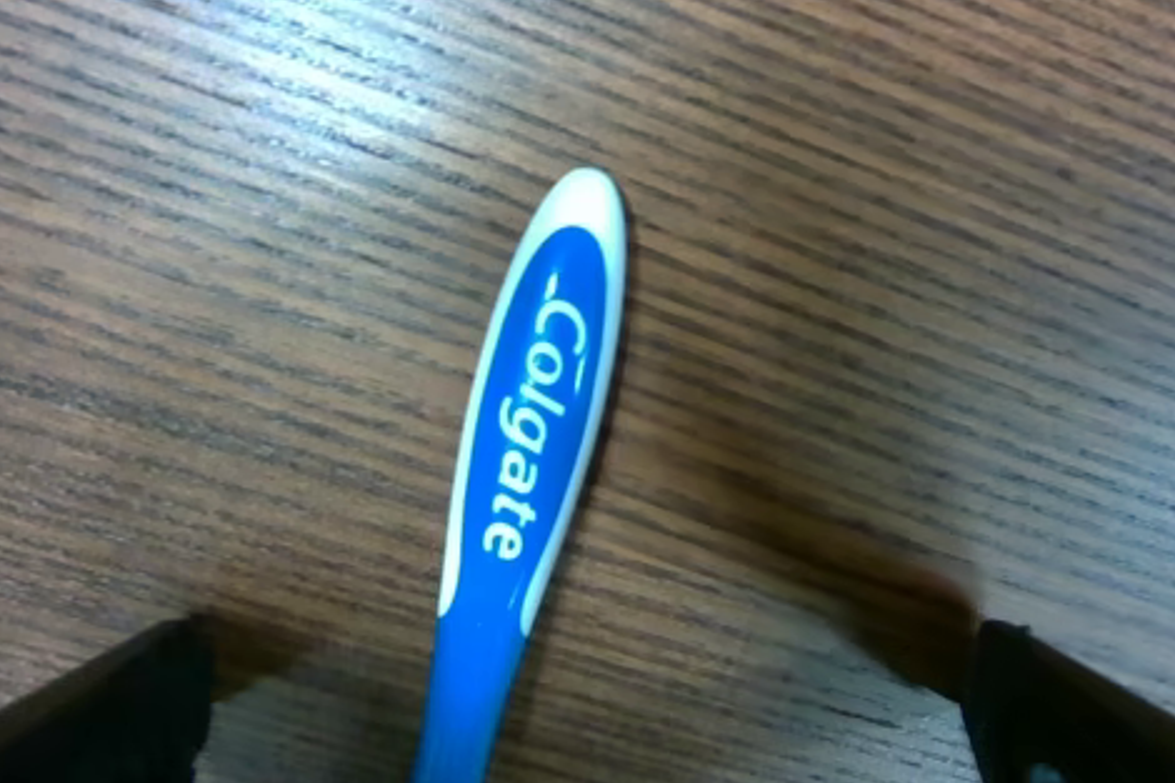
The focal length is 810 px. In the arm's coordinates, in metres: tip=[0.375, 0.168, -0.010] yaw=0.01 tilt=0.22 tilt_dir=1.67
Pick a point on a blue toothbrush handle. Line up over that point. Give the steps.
Blue toothbrush handle: at (543, 381)
Where the gripper would land: (583, 648)
Error right in the picture ~ -0.004 m
Error up in the picture ~ 0.036 m
Picture right, in the arm's axes = (cos(yaw), sin(yaw)) = (cos(0.01), sin(0.01)) = (1.000, 0.010)
Picture up, in the arm's axes = (-sin(yaw), cos(yaw)) = (-0.010, 1.000)
Move = error right * picture right + error up * picture up = -0.004 * (1.000, 0.010) + 0.036 * (-0.010, 1.000) = (-0.004, 0.036) m
New position = tip + move = (0.375, 0.168) + (-0.004, 0.036) = (0.371, 0.204) m
Distance to move = sqrt((-0.004)**2 + 0.036**2) = 0.036 m
Lined up before the move (within 0.02 m)? 0.036 >= 0.02, so no
